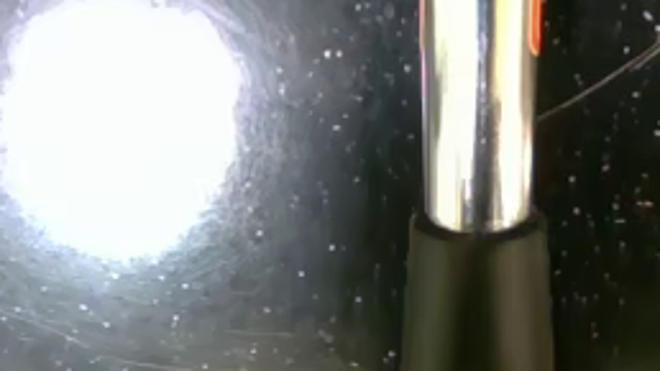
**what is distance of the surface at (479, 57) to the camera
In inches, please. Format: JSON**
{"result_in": 2.9}

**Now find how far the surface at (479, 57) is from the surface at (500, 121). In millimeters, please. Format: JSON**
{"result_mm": 6}

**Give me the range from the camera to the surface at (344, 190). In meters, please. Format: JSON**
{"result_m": 0.087}

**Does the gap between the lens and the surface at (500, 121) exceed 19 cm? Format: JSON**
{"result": false}

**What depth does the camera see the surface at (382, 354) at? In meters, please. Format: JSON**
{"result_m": 0.092}

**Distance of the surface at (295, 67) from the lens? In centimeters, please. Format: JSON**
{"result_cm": 8.4}

